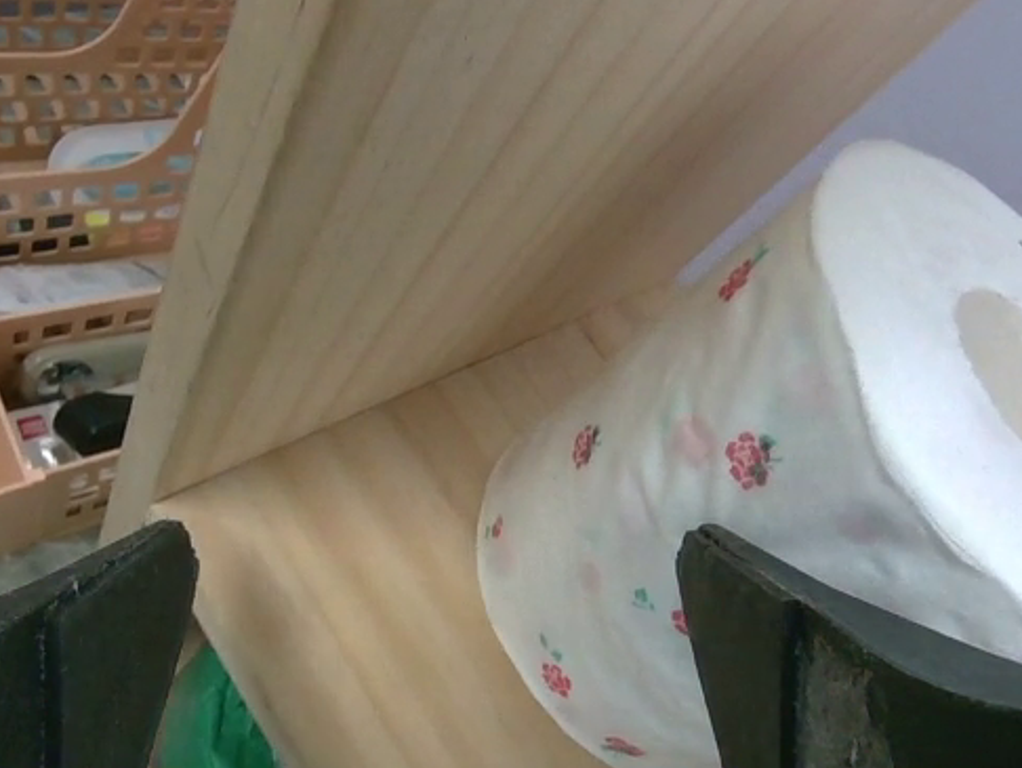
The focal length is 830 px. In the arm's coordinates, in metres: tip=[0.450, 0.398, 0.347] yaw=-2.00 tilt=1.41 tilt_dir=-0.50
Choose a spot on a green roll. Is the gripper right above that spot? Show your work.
Green roll: at (232, 764)
Where the gripper would land: (355, 615)
Error right in the picture ≈ -0.007 m
Error up in the picture ≈ -0.023 m
Picture right, in the arm's axes = (cos(yaw), sin(yaw)) = (cos(-2.00), sin(-2.00)) = (-0.416, -0.909)
Picture up, in the arm's axes = (-sin(yaw), cos(yaw)) = (0.909, -0.416)
Move = error right · picture right + error up · picture up = -0.007 · (-0.416, -0.909) + (-0.023) · (0.909, -0.416) = (-0.018, 0.016) m
Goal = tip + move = (0.450, 0.398) + (-0.018, 0.016) = (0.432, 0.414) m
Length of the move = √((-0.018)² + 0.016²) = 0.024 m
Lined up (within 0.02 m)? 0.024 ≥ 0.02, so no
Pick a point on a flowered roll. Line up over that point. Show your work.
Flowered roll: at (726, 489)
Where the gripper would land: (355, 615)
Error right in the picture ≈ 0.038 m
Error up in the picture ≈ 0.003 m
Picture right, in the arm's axes = (cos(yaw), sin(yaw)) = (cos(-2.00), sin(-2.00)) = (-0.416, -0.909)
Picture up, in the arm's axes = (-sin(yaw), cos(yaw)) = (0.909, -0.416)
Move = error right · picture right + error up · picture up = 0.038 · (-0.416, -0.909) + 0.003 · (0.909, -0.416) = (-0.013, -0.036) m
Goal = tip + move = (0.450, 0.398) + (-0.013, -0.036) = (0.437, 0.362) m
Length of the move = √((-0.013)² + (-0.036)²) = 0.038 m
Lined up before the move (within 0.02 m)? 0.038 ≥ 0.02, so no
